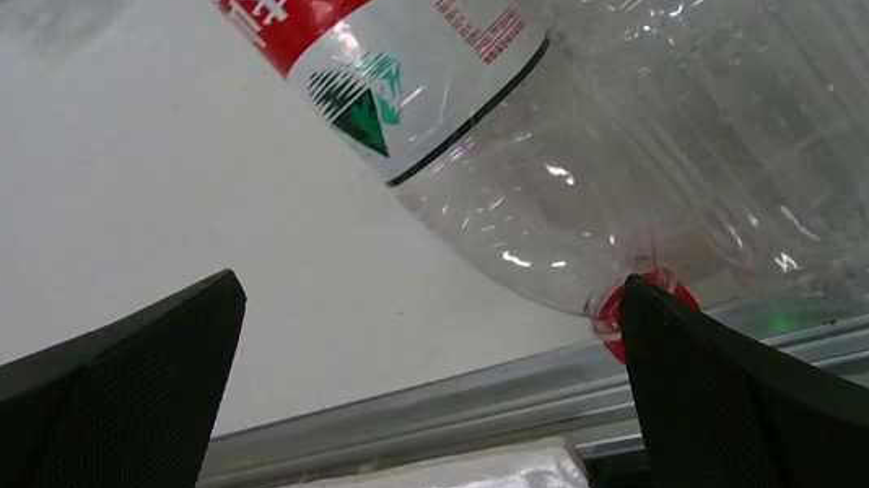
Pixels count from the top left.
**Question:** Lateral offset, tool tip to the bottle at 778,106? Spell it out.
**Answer:** Ten centimetres right.

**Question:** what's the forward distance to the bottle at 778,106 from the fingertips along the gripper's pointing direction
Spell it out.
**Answer:** Seven centimetres.

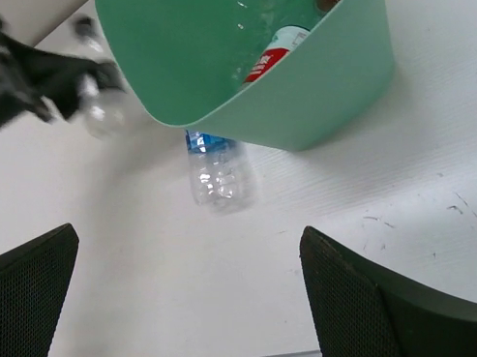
**Question:** Lateral offset, tool tip to the bottle at 219,175? Spell it out.
**Answer:** Three centimetres right.

**Question:** what's the forward distance to the bottle at 219,175 from the fingertips along the gripper's pointing direction
Spell it out.
**Answer:** Twenty-nine centimetres.

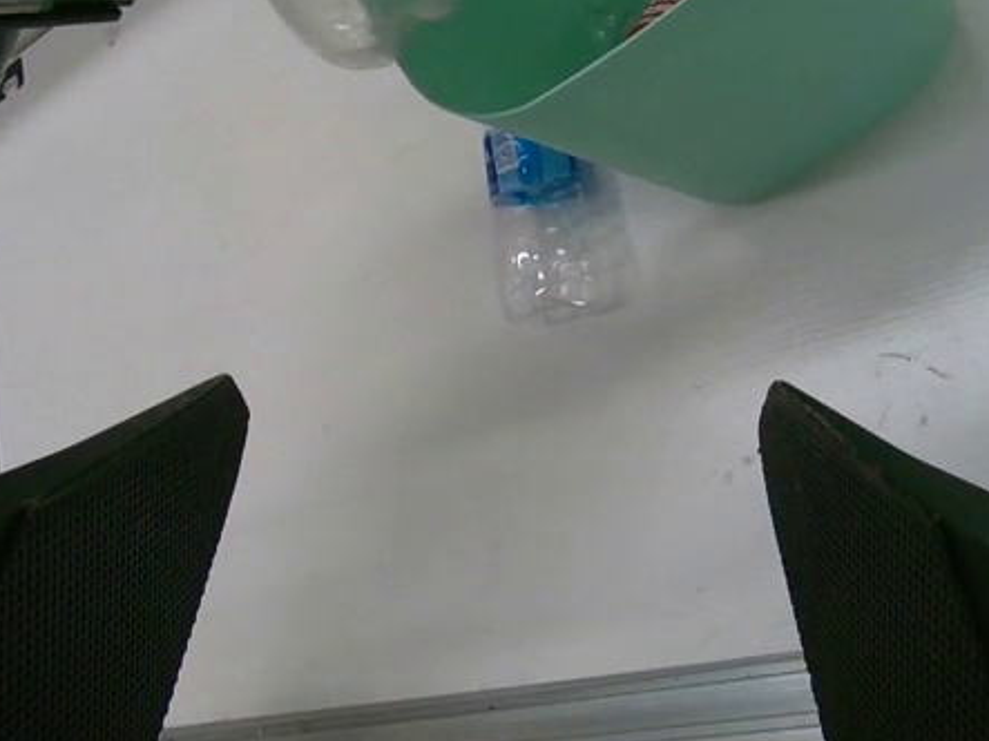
**Question:** Lateral offset, tool tip to the bottle at 563,246? Spell it out.
**Answer:** Two centimetres right.

**Question:** what's the forward distance to the bottle at 563,246 from the fingertips along the gripper's pointing direction
Spell it out.
**Answer:** Thirty-one centimetres.

